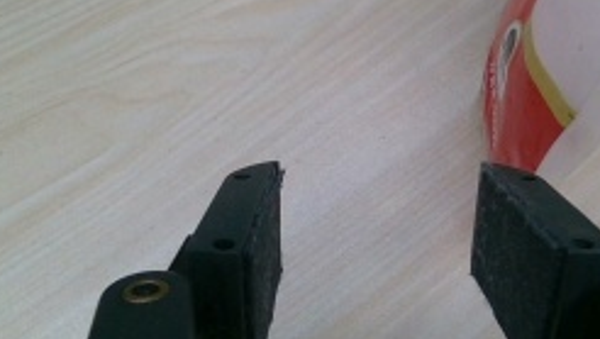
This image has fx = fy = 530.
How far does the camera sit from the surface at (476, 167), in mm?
The surface at (476, 167) sits about 172 mm away.
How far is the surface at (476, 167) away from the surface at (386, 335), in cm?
The distance is about 6.4 cm.
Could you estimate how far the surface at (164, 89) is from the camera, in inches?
7.8 in or so.
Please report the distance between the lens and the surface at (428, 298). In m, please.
0.151 m, roughly.
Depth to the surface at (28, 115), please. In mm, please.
It's roughly 196 mm from the lens.
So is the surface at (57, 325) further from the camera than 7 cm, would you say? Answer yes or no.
Yes
